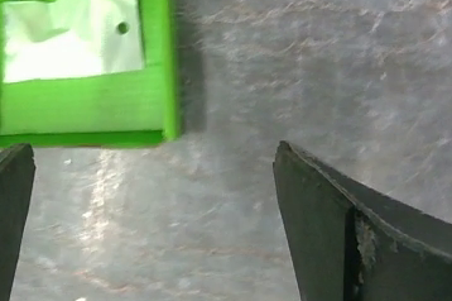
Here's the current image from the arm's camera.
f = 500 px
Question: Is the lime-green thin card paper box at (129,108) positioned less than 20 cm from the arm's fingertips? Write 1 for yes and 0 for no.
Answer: 1

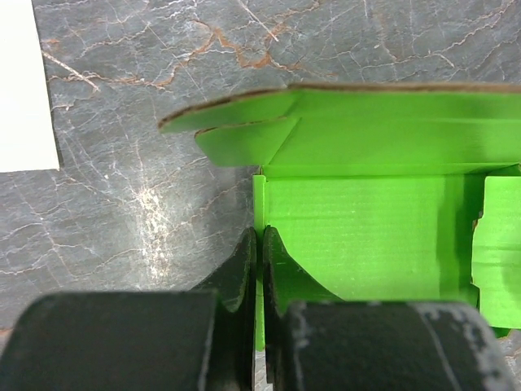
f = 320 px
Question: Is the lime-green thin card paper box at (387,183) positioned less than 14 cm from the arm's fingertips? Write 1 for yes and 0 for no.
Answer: 1

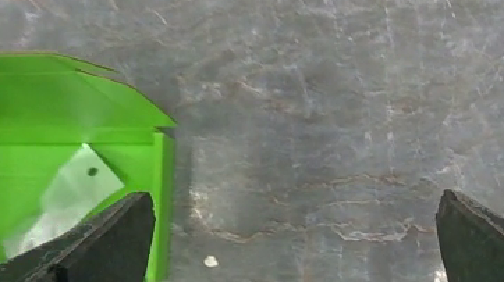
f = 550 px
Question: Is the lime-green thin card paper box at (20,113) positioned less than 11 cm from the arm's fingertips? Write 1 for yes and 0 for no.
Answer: 0

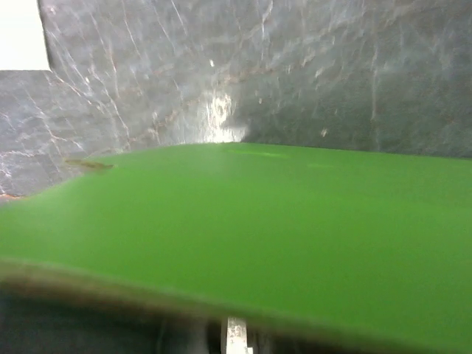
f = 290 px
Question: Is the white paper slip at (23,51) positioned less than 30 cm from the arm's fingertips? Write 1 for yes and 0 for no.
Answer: 1

